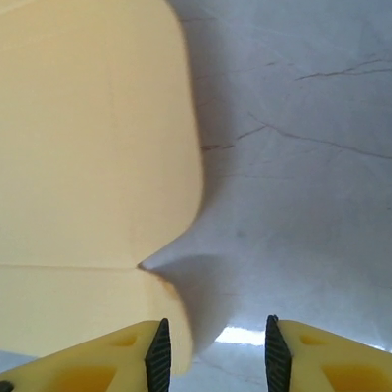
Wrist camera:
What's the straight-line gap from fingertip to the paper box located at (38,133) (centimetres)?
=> 11.0 cm
